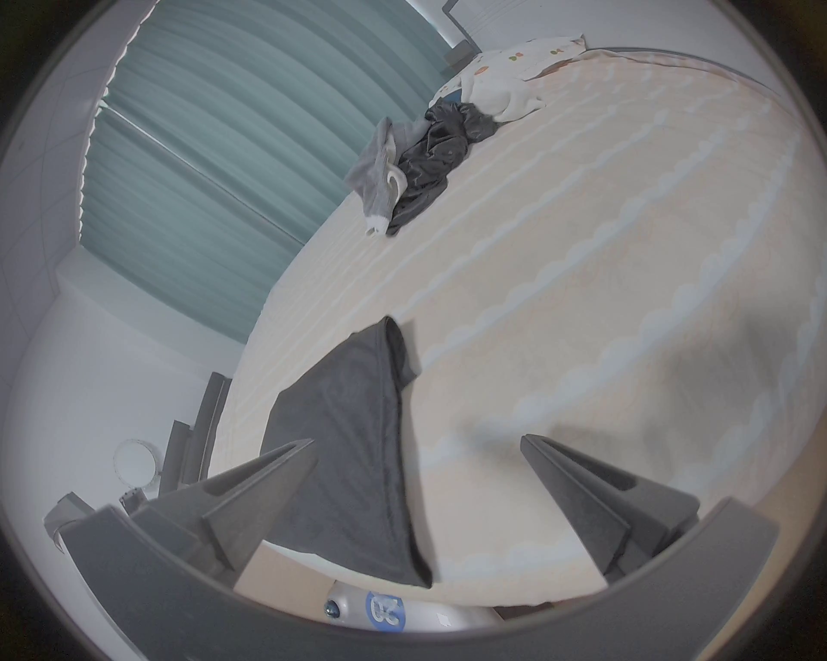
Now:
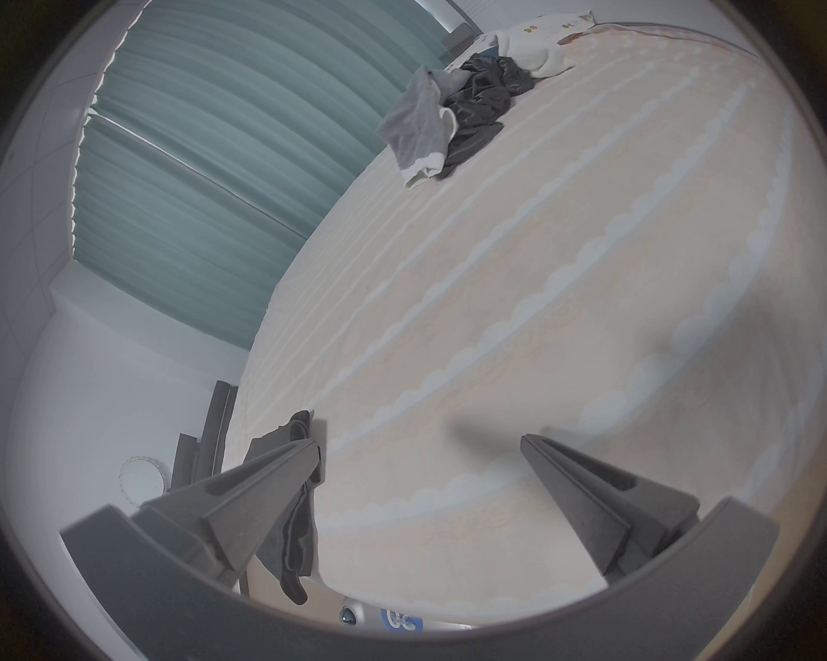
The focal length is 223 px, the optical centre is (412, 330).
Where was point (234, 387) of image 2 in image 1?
[228, 380]
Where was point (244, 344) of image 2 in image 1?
[240, 339]
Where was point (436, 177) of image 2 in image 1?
[385, 235]
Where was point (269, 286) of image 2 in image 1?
[266, 285]
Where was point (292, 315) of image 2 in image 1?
[278, 329]
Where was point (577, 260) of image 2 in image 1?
[421, 358]
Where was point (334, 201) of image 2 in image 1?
[330, 210]
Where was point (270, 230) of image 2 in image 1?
[269, 233]
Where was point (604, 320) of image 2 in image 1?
[415, 409]
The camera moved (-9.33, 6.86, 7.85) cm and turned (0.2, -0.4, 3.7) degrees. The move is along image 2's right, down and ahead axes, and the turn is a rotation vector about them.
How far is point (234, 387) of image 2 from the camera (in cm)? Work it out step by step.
Match in image 1: (228, 380)
Lens distortion: too large to triangulate
Depth by eye ≈ 193.9 cm
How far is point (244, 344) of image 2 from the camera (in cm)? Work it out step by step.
Match in image 1: (240, 339)
Lens distortion: too large to triangulate
Depth by eye ≈ 219.0 cm
